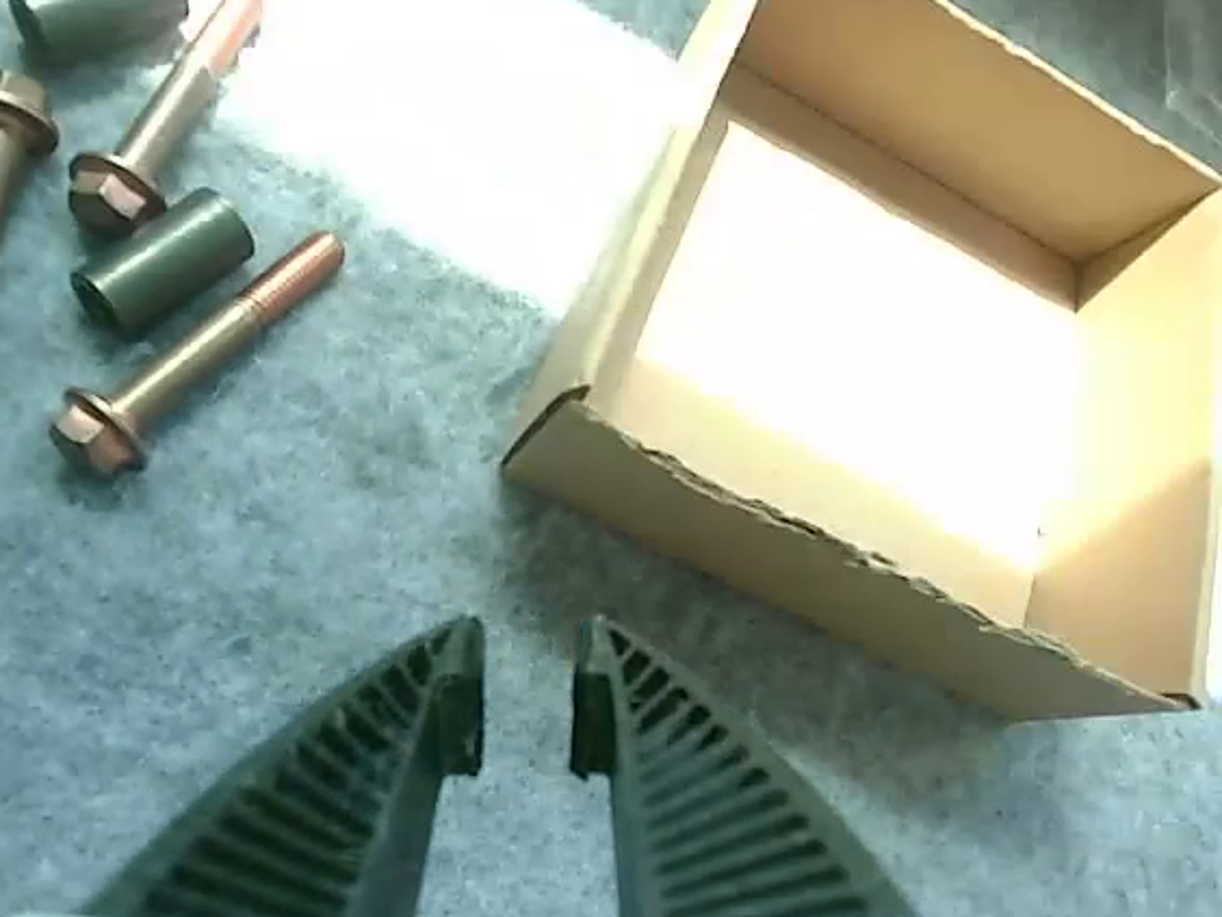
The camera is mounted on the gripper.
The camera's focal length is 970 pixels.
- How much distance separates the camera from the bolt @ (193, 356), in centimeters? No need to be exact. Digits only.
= 20
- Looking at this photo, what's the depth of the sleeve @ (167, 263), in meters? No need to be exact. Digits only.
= 0.20
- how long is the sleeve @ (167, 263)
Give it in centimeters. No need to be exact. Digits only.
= 4
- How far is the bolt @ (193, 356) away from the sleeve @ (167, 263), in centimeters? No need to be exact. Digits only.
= 2
